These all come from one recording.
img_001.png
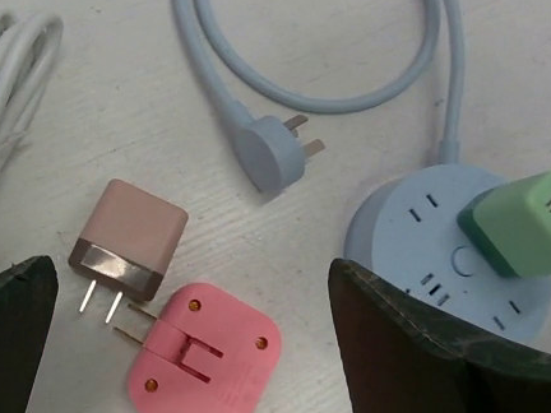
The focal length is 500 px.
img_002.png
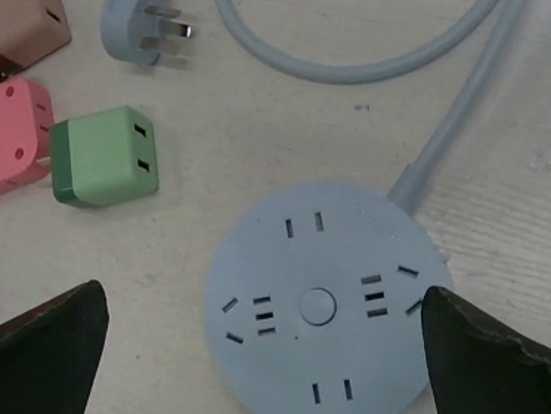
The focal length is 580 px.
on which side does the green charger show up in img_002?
left
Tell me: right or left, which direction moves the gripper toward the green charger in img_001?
right
